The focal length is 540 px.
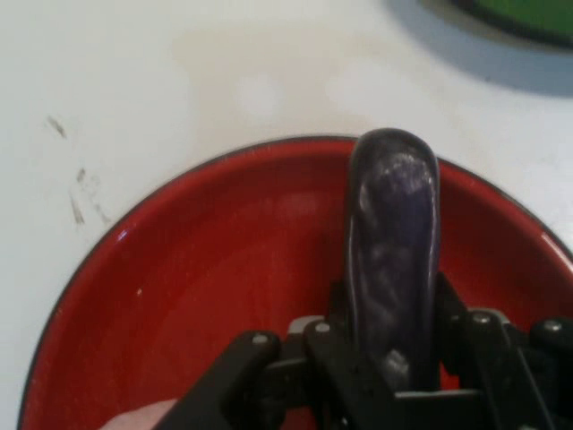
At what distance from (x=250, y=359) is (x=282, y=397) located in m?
0.013

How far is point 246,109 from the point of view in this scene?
0.287 m

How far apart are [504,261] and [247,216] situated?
11.5 cm

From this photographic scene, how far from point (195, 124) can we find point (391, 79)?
0.345 feet

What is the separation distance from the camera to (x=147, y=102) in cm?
29.7

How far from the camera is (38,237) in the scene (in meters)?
0.284

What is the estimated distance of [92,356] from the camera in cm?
24.2

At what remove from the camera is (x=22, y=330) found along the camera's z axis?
0.270 metres

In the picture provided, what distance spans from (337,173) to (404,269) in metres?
0.086

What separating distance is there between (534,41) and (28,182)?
263mm

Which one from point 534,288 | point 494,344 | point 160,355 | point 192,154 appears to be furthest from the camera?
point 192,154

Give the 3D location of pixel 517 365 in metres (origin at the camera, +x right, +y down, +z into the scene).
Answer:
(0.048, 0.031, 0.113)

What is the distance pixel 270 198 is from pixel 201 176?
0.035 metres

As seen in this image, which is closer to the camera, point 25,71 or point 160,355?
point 160,355

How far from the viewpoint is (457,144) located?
0.265 metres

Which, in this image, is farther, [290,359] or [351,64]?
[351,64]

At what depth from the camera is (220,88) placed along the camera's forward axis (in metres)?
0.293

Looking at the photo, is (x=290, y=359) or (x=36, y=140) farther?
(x=36, y=140)

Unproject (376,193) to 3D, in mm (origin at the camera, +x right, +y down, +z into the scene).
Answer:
(28, -7, 172)

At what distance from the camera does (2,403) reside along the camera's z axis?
261mm

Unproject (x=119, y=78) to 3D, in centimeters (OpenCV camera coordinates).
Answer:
(-9.3, -7.6, 30.4)

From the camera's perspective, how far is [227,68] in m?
0.296

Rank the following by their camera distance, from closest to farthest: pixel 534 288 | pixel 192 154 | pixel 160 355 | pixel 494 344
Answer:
pixel 494 344
pixel 534 288
pixel 160 355
pixel 192 154
